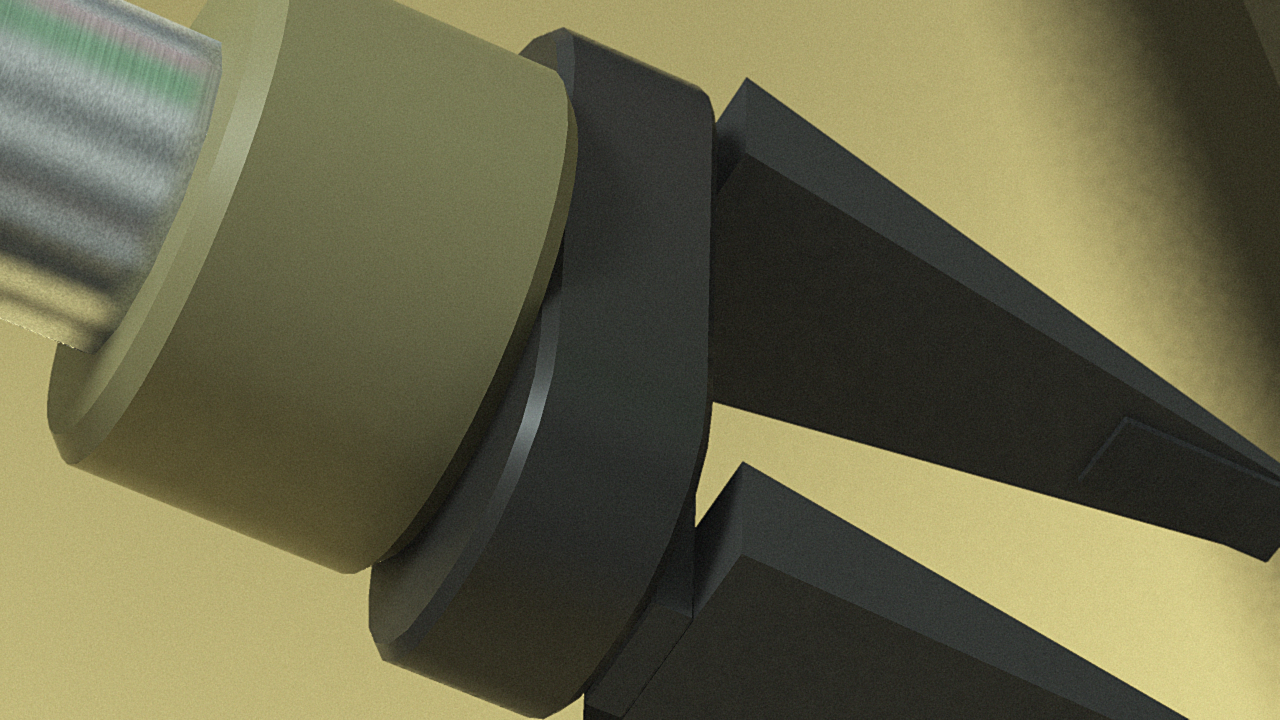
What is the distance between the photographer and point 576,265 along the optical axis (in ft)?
1.991

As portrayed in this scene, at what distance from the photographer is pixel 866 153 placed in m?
0.872

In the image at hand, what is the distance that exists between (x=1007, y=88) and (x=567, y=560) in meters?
0.312

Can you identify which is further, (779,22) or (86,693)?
(779,22)

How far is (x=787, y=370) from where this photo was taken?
678 millimetres

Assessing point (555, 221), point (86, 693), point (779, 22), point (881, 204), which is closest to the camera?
point (555, 221)

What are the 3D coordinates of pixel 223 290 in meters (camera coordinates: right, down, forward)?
(-0.051, -0.009, 0.587)

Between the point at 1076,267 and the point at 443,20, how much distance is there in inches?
5.15

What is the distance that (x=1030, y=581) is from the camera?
0.809 meters

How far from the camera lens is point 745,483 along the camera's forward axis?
1.967ft

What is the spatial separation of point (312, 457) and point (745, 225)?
8.9 centimetres

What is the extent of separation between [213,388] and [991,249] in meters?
0.290

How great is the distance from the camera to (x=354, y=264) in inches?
23.25

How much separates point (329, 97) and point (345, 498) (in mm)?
51

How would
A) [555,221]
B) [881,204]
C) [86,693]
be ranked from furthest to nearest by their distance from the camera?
[86,693] → [881,204] → [555,221]

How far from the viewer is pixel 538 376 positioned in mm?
590

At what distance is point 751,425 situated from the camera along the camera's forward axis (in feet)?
2.727

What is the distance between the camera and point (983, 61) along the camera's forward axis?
2.910 ft

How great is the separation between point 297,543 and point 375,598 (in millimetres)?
13

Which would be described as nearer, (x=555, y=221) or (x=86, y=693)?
(x=555, y=221)

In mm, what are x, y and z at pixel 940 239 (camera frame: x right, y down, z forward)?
(42, -17, 672)

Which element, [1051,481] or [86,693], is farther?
[86,693]

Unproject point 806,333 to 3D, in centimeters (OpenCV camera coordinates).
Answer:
(2.4, -0.4, 67.3)
